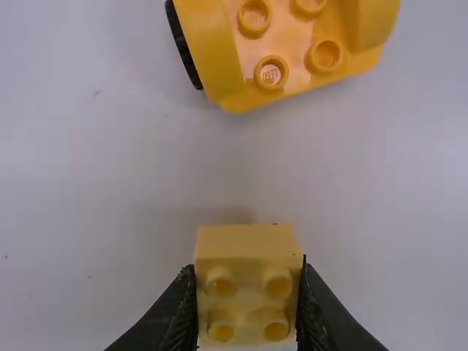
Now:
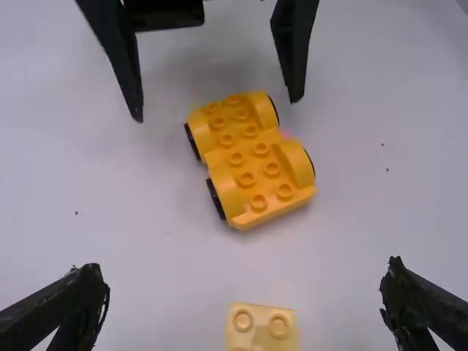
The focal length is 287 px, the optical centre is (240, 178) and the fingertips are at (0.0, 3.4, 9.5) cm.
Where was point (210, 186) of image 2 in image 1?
[171, 19]
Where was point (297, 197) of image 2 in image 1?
[346, 71]
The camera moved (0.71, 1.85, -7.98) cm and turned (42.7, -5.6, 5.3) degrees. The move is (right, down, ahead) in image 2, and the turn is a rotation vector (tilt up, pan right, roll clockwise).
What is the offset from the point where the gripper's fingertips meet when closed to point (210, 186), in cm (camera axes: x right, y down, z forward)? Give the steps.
Match in image 1: (171, 19)
Lens distortion: small
With the camera's turn undone = (171, 19) rotated by (-42.7, 5.6, -5.3) degrees = (203, 254)
Shift in y = 254 - 186 = 68 px
Pixels from centre = 254 - 178 = 76 px
Depth = (focal length × move down - pixels from centre × move ahead) / shift = (287 × 1.85 - 76 × (-7.98)) / 68 = (530.95 - (-606.48)) / 68 = 1137.43 / 68 = 16.7 cm
Right of the camera = (x - centre x) × depth / focal length = (210 - 240) × 16.7 / 287 = -1.7 cm
Down from the camera = (y - centre y) × depth / focal length = (186 - 178) × 16.7 / 287 = 0.5 cm
Offset = (right, down, depth) - fingertips = (-1.7, 0.5, 16.7) - (0.0, 3.4, 9.5) = (-1.7, -2.9, 7.2) cm
Would closing now pinch that exact spot? no
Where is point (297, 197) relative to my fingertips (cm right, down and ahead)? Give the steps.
Match in image 1: (346, 71)
Lens distortion: small
With the camera's turn undone = (346, 71) rotated by (-42.7, 5.6, -5.3) degrees = (380, 284)
Shift in y = 284 - 197 = 87 px
Pixels from centre = 284 - 178 = 106 px
Depth = (focal length × move down - pixels from centre × move ahead) / shift = (287 × 1.85 - 106 × (-7.98)) / 87 = (530.95 - (-845.88)) / 87 = 1376.83 / 87 = 15.8 cm
Right of the camera = (x - centre x) × depth / focal length = (297 - 240) × 15.8 / 287 = 3.1 cm
Down from the camera = (y - centre y) × depth / focal length = (197 - 178) × 15.8 / 287 = 1.0 cm
Offset = (right, down, depth) - fingertips = (3.1, 1.0, 15.8) - (0.0, 3.4, 9.5) = (3.1, -2.4, 6.3) cm
Would closing now pinch that exact spot? no
